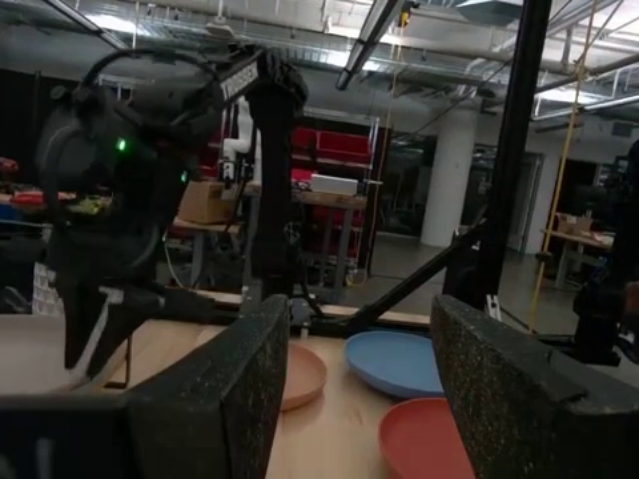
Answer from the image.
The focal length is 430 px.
Input: How far forward, along the gripper's axis, is the orange plate located at (421,445) from the tips of the jaws in millimeters?
Output: 264mm
Input: How much do the fingers need to go left or right to get in line with the orange plate located at (421,445) in millimeters?
Output: right: 89mm
Input: Give the vertical distance between the gripper's pointing direction and the orange plate located at (421,445) in the hand-mounted camera view. Measure in millimeters.
Output: down: 306mm
